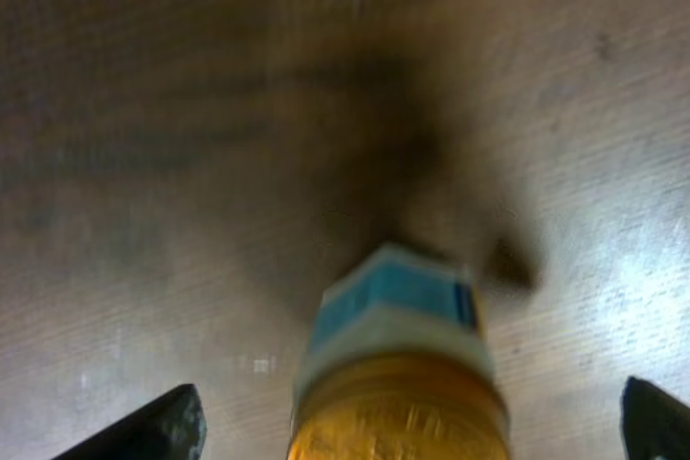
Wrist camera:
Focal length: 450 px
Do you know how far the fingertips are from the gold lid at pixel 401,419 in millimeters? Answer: approximately 27 millimetres
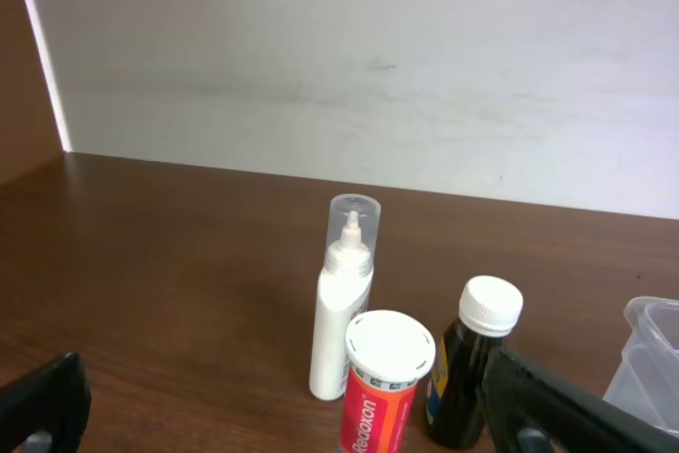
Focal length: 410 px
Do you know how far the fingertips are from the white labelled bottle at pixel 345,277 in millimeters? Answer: approximately 150 millimetres
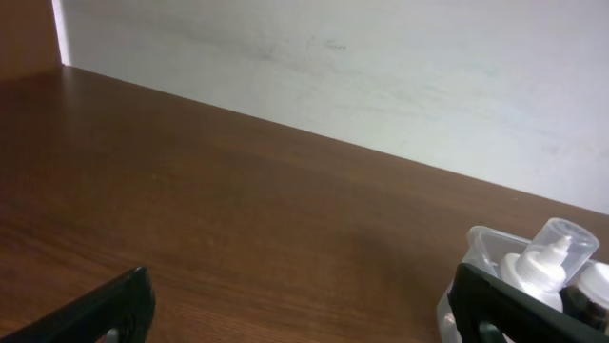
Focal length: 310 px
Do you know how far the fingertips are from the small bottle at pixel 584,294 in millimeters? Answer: approximately 266 millimetres
